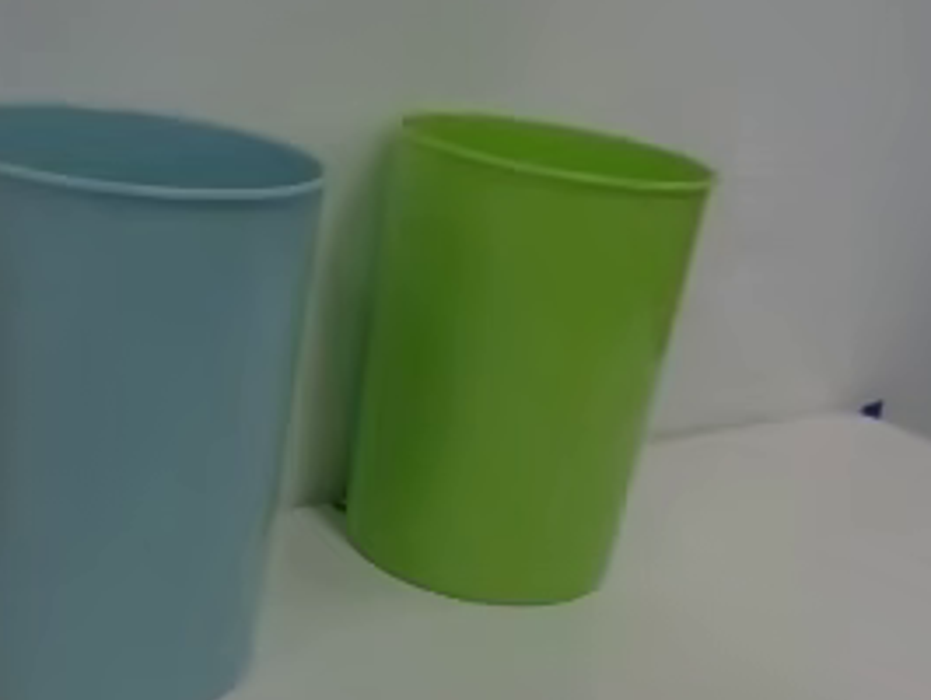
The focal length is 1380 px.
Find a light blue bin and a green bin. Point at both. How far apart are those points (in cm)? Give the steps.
Light blue bin: pixel (103, 362), depth ≈ 49.6 cm
Green bin: pixel (519, 330), depth ≈ 65.0 cm
Difference in the image plane ≈ 17.4 cm
Depth difference = 65.0 − 49.6 = 15.4 cm
Straight-line distance = √(difference in the image plane² + depth difference²) = √(17.4² + 15.4²) = 23.2 cm
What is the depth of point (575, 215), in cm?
62.1
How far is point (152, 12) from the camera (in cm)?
61.5
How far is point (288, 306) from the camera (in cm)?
53.6
